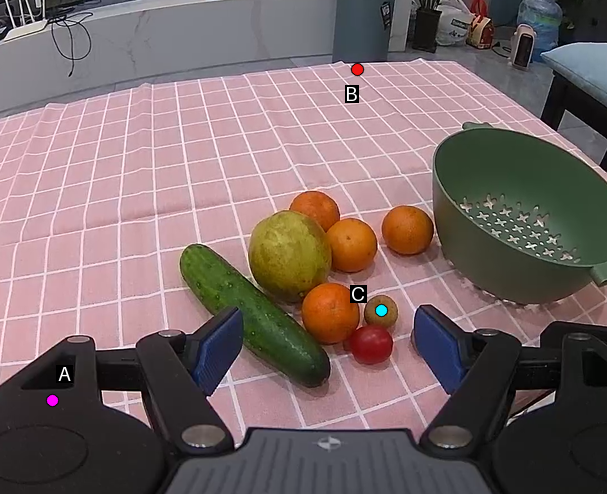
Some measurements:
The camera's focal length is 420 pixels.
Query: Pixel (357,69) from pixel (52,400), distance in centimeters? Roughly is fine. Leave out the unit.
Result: 72
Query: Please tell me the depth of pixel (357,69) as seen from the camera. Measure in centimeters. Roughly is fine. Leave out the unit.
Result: 68
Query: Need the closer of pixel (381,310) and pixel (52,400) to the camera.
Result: pixel (52,400)
